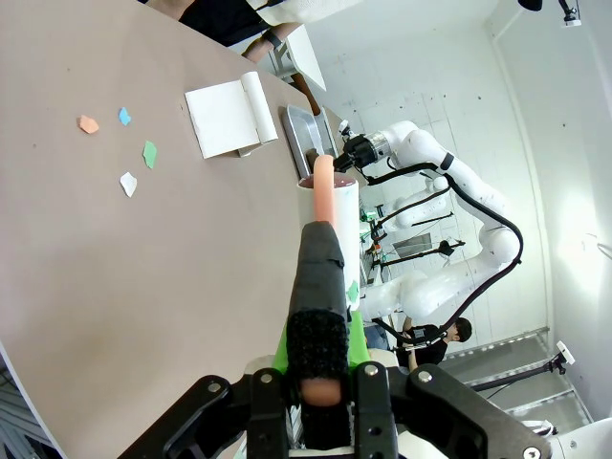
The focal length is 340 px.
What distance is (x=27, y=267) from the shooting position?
188mm

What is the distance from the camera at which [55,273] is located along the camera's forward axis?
0.698 feet

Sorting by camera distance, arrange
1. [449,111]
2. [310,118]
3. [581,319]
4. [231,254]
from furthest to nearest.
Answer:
[449,111] → [581,319] → [310,118] → [231,254]

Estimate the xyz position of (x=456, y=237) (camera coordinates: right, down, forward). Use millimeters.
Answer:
(1550, -106, 3504)

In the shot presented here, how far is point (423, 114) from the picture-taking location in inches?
151.64

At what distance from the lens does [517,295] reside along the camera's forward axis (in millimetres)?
3807

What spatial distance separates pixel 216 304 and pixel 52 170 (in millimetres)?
253

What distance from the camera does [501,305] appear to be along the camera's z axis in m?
3.908

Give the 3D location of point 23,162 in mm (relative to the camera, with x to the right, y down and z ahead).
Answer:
(-223, -66, 193)

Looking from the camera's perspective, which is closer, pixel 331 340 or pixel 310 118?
pixel 331 340

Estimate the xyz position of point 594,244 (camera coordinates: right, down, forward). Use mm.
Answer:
(2441, -27, 2294)

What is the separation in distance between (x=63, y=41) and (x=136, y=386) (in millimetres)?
338

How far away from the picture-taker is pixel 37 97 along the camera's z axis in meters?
0.206

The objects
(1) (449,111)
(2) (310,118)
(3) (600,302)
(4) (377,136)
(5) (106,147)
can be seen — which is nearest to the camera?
(5) (106,147)

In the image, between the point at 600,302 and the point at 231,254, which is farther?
the point at 600,302

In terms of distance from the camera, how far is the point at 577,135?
2246 millimetres

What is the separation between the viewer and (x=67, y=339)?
0.209 meters

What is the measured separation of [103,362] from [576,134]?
334.7cm

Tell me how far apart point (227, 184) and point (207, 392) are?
1.470 ft

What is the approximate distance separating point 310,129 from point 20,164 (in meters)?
1.009

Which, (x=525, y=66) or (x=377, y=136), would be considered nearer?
(x=377, y=136)

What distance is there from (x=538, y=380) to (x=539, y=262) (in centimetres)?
143.0

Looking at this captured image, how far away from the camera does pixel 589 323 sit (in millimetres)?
2465
